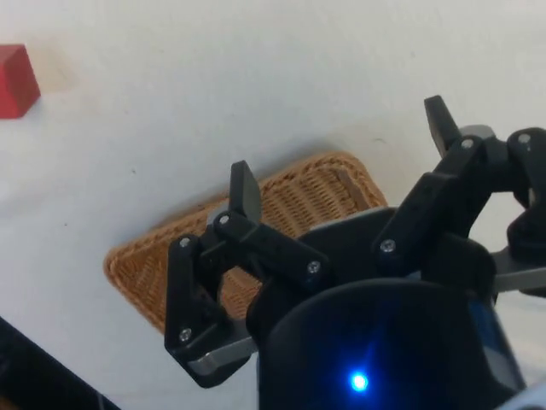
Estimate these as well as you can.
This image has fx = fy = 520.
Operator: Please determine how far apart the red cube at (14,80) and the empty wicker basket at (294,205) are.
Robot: approximately 288 millimetres
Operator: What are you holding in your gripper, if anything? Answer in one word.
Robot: Nothing
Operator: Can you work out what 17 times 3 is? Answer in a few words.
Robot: It's 51.
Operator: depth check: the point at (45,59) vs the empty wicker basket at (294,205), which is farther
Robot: the empty wicker basket at (294,205)
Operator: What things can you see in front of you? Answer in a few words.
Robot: A red block, a wicker basket and a black gripper.
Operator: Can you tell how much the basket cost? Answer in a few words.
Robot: No, I can't tell its price.
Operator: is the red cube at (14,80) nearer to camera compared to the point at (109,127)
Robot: yes
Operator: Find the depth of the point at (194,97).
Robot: approximately 495 millimetres
